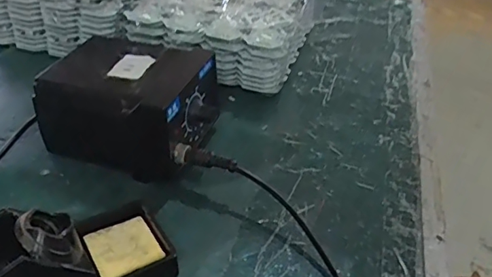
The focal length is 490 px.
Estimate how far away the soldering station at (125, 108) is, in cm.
48.9
